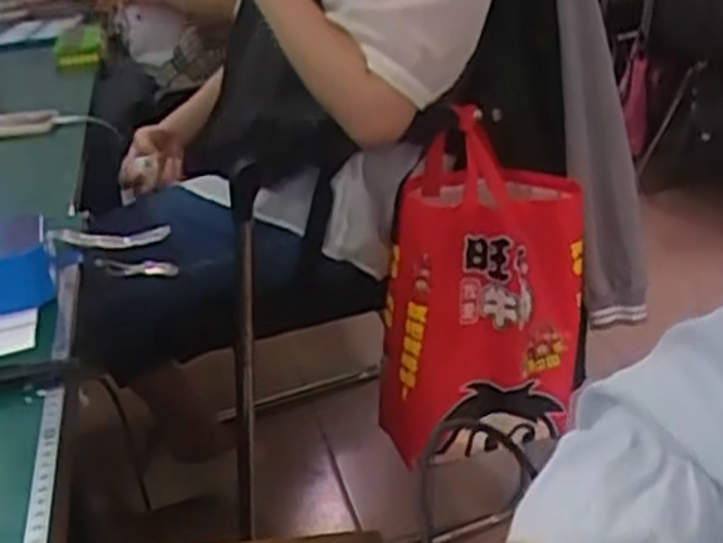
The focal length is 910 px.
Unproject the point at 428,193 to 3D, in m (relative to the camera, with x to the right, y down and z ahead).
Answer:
(0.088, -0.103, 1.199)

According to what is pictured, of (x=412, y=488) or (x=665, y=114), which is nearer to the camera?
(x=412, y=488)

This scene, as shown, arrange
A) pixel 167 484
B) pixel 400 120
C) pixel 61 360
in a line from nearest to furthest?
1. pixel 61 360
2. pixel 400 120
3. pixel 167 484

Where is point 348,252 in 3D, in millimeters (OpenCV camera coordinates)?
(-17, -23, 1144)

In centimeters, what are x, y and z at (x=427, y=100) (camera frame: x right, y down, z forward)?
(7.8, -20.3, 107.9)

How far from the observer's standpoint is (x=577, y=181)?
1.173 meters

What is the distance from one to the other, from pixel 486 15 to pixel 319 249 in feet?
1.143

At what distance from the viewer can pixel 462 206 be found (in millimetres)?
1139

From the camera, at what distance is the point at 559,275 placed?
3.907ft

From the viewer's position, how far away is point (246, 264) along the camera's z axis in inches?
44.99

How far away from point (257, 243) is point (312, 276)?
0.080 meters

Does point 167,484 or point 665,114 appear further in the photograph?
point 665,114

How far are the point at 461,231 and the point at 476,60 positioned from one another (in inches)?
8.31

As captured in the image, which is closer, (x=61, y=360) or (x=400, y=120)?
(x=61, y=360)

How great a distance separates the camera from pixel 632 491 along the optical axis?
0.328 meters

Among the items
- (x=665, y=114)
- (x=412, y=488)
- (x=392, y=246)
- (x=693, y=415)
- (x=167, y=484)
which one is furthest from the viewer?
(x=665, y=114)

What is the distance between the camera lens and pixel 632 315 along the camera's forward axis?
1.268m

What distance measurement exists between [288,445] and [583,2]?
91.7cm

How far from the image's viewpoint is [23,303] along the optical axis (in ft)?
2.096

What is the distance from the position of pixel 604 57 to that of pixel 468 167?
0.748 feet

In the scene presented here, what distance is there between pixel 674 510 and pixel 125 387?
4.262ft

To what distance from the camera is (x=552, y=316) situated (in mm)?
1205

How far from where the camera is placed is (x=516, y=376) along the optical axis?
1212 mm
